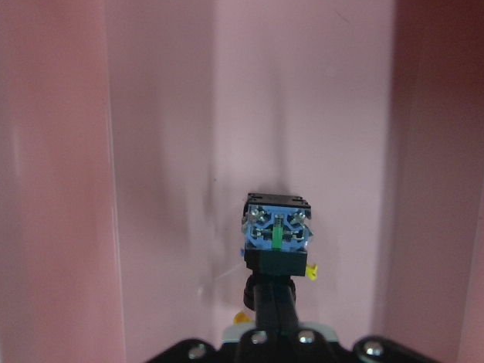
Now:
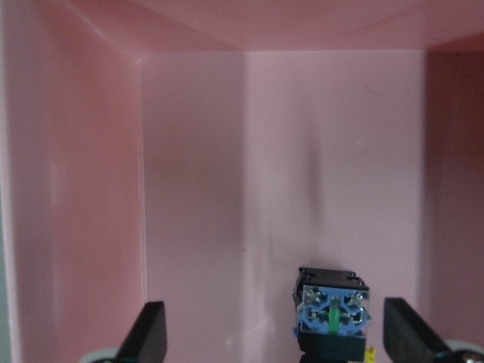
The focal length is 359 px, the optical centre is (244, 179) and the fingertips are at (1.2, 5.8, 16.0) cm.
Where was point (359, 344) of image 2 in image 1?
[301, 260]
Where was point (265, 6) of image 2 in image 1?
out of view
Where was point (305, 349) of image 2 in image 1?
[251, 266]
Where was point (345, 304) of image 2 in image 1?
[288, 222]
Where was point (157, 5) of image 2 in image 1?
out of view
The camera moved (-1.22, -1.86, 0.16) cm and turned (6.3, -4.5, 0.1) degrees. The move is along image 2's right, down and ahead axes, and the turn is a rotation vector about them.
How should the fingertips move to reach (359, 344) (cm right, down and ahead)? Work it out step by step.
Same point in image 1: (301, 260)
Lens distortion: small
With the camera's turn undone = (301, 260) rotated by (-6.3, 4.5, -0.1) degrees = (333, 304)
Shift in y = 304 - 344 = -40 px
Pixels from centre = 304 - 179 = 125 px
Depth = (focal length * move down - pixels from centre * move ahead) / shift = (359 * (-1.86) - 125 * 0.16) / (-40) = (-667.74 - 20) / (-40) = -687.74 / (-40) = 17.2 cm
Right of the camera = (x - centre x) * depth / focal length = (359 - 244) * 17.2 / 359 = 5.5 cm
Down from the camera = (y - centre y) * depth / focal length = (344 - 179) * 17.2 / 359 = 7.9 cm
Offset = (right, down, depth) - fingertips = (5.5, 7.9, 17.2) - (1.2, 5.8, 16.0) = (4.3, 2.1, 1.2) cm
Would closing now pinch that exact spot? no
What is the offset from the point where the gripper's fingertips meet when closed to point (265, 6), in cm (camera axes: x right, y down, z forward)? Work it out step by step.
Same point in image 1: out of view, so can't triangulate
Depth: about 16.0 cm
Right of the camera = (x - centre x) * depth / focal length = (265 - 244) * 16.0 / 359 = 0.9 cm
Down from the camera = (y - centre y) * depth / focal length = (6 - 179) * 16.0 / 359 = -7.7 cm
Offset = (right, down, depth) - fingertips = (0.9, -7.7, 16.0) - (1.2, 5.8, 16.0) = (-0.3, -13.5, 0.0) cm
Would closing now pinch that exact spot? no
